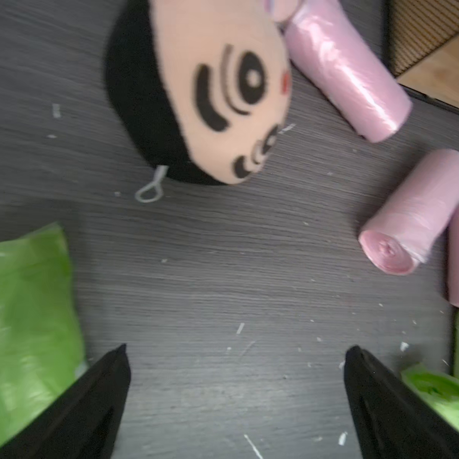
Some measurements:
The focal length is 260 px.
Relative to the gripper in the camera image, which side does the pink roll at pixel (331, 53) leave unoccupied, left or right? Left
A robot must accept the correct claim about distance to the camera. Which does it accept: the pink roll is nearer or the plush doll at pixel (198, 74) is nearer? The plush doll is nearer
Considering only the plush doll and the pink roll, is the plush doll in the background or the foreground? The foreground
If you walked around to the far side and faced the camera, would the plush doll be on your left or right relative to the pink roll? Right
